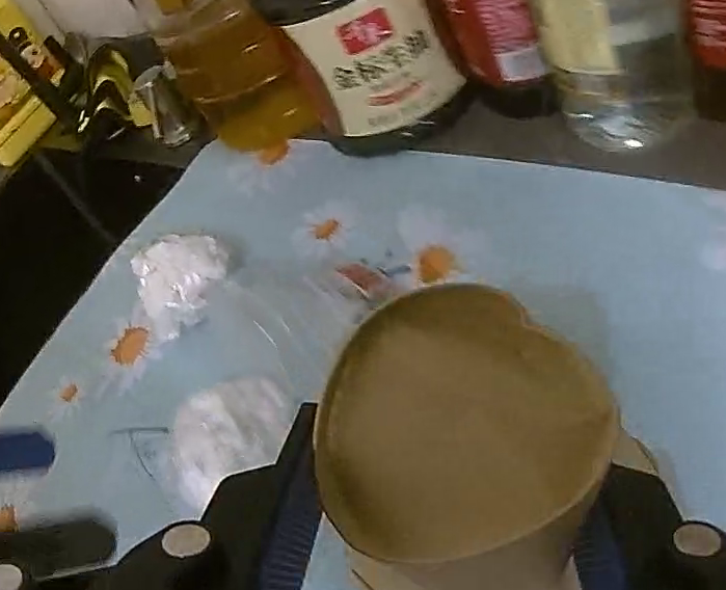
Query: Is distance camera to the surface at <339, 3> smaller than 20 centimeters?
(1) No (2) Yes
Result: (1)
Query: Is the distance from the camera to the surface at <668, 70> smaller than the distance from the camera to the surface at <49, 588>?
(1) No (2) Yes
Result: (1)
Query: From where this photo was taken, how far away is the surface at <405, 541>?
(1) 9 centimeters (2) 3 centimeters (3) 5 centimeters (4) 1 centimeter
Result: (1)
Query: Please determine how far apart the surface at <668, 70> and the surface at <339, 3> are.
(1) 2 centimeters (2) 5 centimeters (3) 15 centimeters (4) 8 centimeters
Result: (3)
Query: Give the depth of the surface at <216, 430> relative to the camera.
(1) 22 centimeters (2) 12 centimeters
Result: (1)
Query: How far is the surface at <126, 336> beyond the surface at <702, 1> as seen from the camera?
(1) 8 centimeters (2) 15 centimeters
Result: (2)
